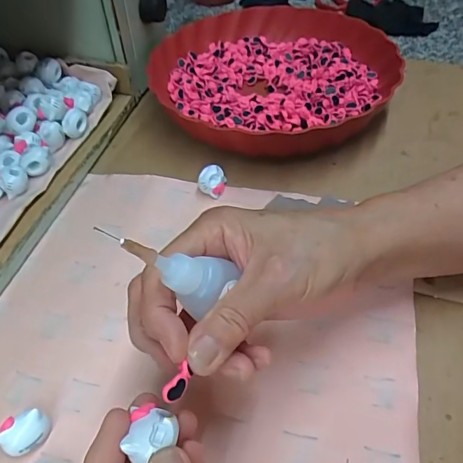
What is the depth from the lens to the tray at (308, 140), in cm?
44.9
